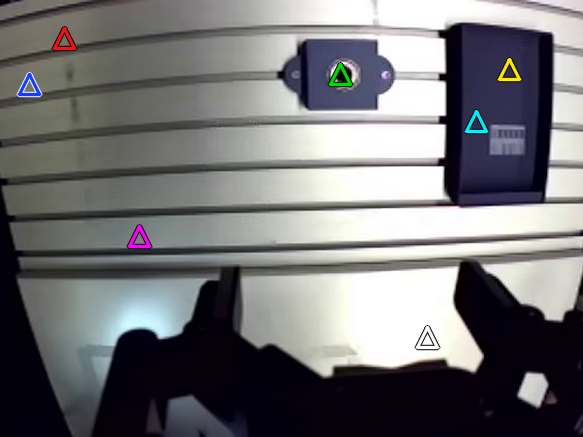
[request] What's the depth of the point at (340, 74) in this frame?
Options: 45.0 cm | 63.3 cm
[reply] 45.0 cm
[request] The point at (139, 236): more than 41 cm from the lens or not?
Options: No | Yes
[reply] Yes
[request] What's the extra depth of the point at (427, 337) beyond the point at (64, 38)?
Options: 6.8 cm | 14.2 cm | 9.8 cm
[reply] 14.2 cm
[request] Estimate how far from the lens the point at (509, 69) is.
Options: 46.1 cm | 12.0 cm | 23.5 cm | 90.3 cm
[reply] 46.1 cm
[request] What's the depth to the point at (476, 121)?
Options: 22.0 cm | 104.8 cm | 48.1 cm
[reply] 48.1 cm
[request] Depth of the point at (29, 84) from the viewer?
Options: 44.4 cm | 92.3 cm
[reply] 44.4 cm
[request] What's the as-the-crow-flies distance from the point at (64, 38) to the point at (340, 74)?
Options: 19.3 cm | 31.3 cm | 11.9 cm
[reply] 31.3 cm
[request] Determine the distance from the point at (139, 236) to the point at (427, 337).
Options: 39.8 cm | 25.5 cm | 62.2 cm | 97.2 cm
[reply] 39.8 cm
